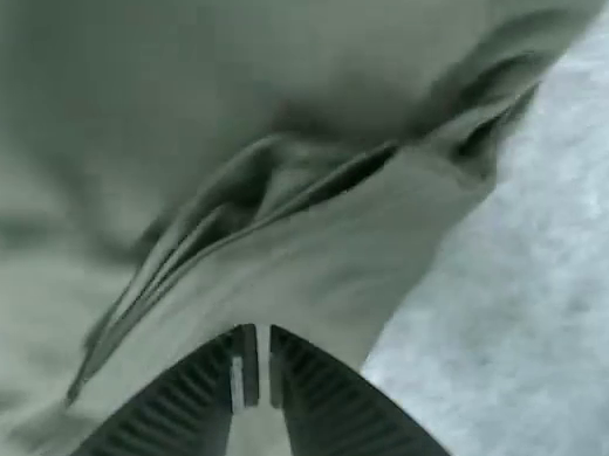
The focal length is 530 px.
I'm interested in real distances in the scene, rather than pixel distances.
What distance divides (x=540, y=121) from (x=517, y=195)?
0.022 meters

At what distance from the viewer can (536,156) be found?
0.145m

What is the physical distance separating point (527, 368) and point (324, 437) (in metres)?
0.125

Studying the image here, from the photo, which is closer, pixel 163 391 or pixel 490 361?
pixel 163 391

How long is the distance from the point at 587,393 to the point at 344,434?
14.6 cm

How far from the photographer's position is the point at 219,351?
0.392 ft

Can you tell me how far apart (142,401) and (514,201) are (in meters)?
0.112

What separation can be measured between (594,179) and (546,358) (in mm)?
70

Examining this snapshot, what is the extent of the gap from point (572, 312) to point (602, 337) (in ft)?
0.061

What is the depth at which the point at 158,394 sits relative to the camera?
0.102 m

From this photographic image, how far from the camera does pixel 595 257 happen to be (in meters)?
0.168

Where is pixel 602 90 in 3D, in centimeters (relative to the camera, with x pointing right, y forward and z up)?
(7.4, 13.7, 3.4)

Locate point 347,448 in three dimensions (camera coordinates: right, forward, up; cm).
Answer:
(0.7, 8.9, -3.7)

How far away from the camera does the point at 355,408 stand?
9.9cm

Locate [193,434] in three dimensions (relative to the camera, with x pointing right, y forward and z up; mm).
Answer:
(-20, 93, -37)

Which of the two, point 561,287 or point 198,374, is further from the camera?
point 561,287

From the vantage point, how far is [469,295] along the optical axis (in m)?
0.172

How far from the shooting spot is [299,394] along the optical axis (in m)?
0.105

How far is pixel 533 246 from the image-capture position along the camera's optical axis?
163 mm

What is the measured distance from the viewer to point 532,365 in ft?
0.626
